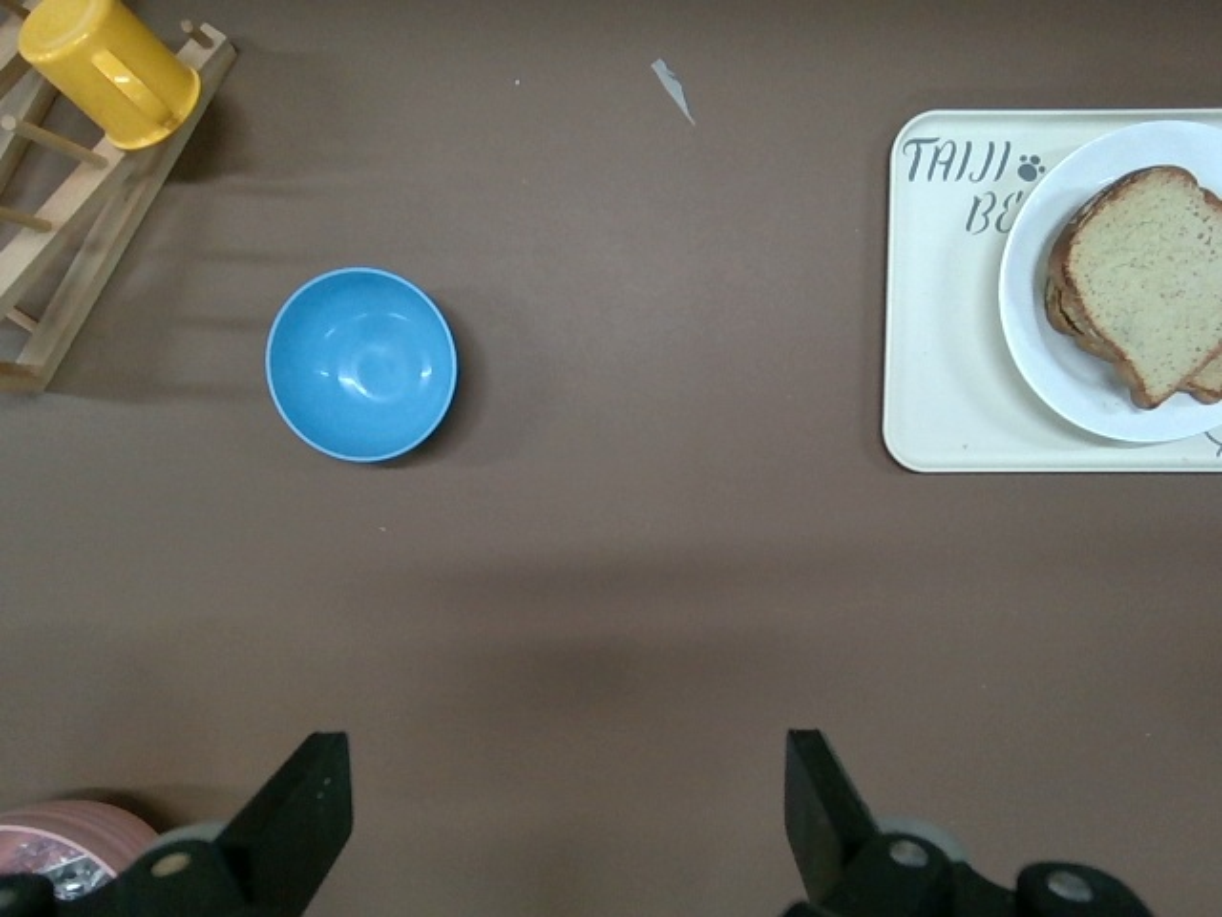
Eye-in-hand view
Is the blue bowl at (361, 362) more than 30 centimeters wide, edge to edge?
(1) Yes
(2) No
(2) No

